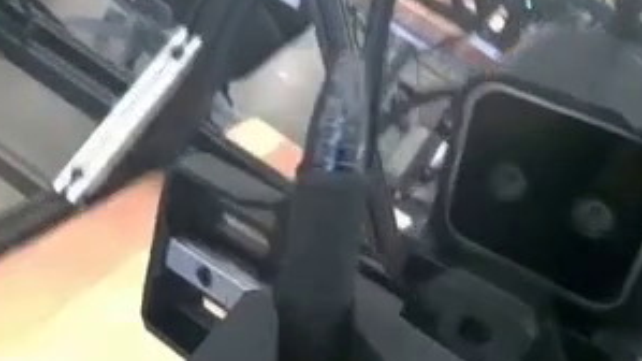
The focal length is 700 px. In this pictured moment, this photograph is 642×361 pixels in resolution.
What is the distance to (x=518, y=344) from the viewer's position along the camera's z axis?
0.509ft

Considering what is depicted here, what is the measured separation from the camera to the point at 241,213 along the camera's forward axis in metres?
0.20

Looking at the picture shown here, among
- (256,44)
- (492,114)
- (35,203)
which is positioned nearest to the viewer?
(492,114)

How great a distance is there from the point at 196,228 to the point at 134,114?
30.6 cm

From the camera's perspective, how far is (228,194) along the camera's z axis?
0.19 meters

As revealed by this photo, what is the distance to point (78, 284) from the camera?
402mm

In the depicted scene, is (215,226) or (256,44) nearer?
(215,226)

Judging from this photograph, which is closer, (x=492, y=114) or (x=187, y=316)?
(x=492, y=114)

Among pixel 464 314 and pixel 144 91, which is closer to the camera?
pixel 464 314

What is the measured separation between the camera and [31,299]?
14.70 inches

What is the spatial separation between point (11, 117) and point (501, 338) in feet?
6.80

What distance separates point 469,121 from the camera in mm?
157

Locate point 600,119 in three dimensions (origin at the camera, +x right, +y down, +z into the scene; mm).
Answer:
(55, -12, 146)

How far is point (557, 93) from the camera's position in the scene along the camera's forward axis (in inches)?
5.88

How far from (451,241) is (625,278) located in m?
0.04

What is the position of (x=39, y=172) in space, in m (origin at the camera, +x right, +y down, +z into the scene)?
(-0.774, -0.022, 1.838)

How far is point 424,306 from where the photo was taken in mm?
167

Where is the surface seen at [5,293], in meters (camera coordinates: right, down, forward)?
(-0.176, 0.063, 0.366)

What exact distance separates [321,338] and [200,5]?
1.444 feet

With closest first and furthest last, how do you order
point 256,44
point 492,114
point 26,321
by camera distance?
point 492,114 < point 26,321 < point 256,44

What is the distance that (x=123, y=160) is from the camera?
509 mm

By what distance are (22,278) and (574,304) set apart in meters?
0.32
